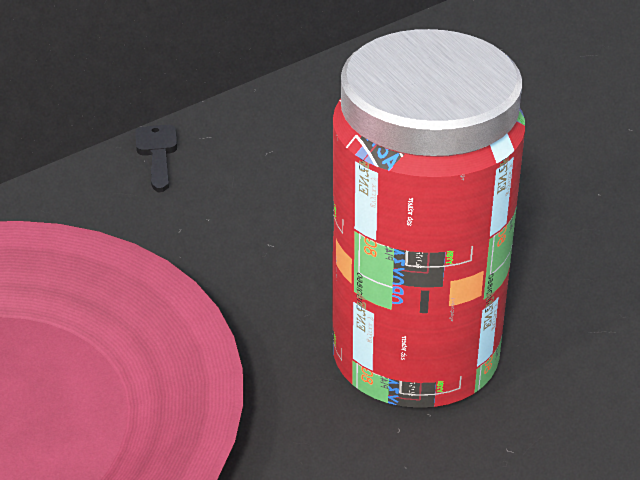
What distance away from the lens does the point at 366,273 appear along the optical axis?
1.648 feet

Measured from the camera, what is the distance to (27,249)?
59.9 cm

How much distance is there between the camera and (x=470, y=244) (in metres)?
0.487

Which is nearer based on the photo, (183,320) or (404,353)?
(404,353)

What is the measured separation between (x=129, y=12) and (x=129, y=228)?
1.658 feet

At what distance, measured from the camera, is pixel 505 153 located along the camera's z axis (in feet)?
1.549

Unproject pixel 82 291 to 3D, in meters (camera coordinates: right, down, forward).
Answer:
(-0.103, 0.022, 0.584)

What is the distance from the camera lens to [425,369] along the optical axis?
52.3 cm

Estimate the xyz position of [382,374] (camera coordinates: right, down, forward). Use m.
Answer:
(0.025, 0.053, 0.530)

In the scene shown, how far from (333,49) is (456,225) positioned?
30.0cm

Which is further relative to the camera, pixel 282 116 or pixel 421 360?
pixel 282 116

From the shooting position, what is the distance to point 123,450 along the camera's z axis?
521 mm

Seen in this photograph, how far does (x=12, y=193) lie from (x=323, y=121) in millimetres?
164

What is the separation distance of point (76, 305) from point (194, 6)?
605 millimetres

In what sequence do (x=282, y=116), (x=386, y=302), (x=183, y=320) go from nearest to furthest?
(x=386, y=302) < (x=183, y=320) < (x=282, y=116)

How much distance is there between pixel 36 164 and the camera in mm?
1123

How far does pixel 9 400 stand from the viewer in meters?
0.543

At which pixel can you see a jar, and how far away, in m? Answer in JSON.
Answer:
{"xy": [424, 214], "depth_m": 0.474}
